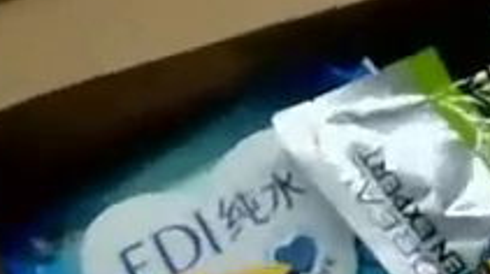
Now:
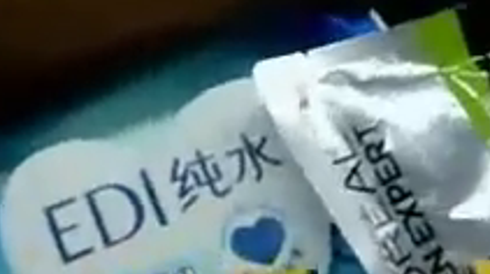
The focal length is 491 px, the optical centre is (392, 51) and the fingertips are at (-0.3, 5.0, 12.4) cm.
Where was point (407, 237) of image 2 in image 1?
[414, 235]
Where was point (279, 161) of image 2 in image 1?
[304, 190]
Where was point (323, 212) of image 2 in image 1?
[347, 227]
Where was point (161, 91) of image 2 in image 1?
[203, 147]
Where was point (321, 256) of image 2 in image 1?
[349, 263]
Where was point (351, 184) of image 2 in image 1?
[363, 199]
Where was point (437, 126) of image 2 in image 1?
[430, 142]
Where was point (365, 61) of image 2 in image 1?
[363, 100]
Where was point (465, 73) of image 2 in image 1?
[450, 97]
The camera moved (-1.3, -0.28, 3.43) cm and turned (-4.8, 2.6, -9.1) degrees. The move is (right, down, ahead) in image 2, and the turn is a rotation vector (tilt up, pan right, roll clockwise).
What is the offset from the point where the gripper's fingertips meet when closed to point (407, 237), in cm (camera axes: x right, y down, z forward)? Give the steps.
Match in image 1: (414, 235)
Lens distortion: small
Without the rotation = (414, 235) rotated by (4.8, -2.6, 9.1) degrees = (366, 189)
Disparity in y = 189 - 237 = -48 px
Pixels from centre = 189 - 51 = 138 px
Depth = (focal length * move down - pixels from centre * move ahead) / disparity = (491 * (-0.28) - 138 * 3.43) / (-48) = (-137.48 - 473.34) / (-48) = -610.82 / (-48) = 12.7 cm
Right of the camera: about 0.4 cm
Down from the camera: about 5.1 cm
From the fingertips = (right, down, depth) - fingertips = (0.4, 5.1, 12.7) - (-0.3, 5.0, 12.4) = (0.7, 0.1, 0.3) cm
Between the fingers? yes
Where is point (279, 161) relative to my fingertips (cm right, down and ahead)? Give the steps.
Match in image 1: (304, 190)
Lens distortion: small
Without the rotation = (304, 190) rotated by (4.8, -2.6, 9.1) degrees = (265, 131)
Disparity in y = 131 - 161 = -30 px
Pixels from centre = 131 - 51 = 80 px
Depth = (focal length * move down - pixels from centre * move ahead) / disparity = (491 * (-0.28) - 80 * 3.43) / (-30) = (-137.48 - 274.4) / (-30) = -411.88 / (-30) = 13.7 cm
Right of the camera: about -3.3 cm
Down from the camera: about 3.2 cm
From the fingertips = (right, down, depth) - fingertips = (-3.3, 3.2, 13.7) - (-0.3, 5.0, 12.4) = (-3.0, -1.8, 1.3) cm
Between the fingers? no
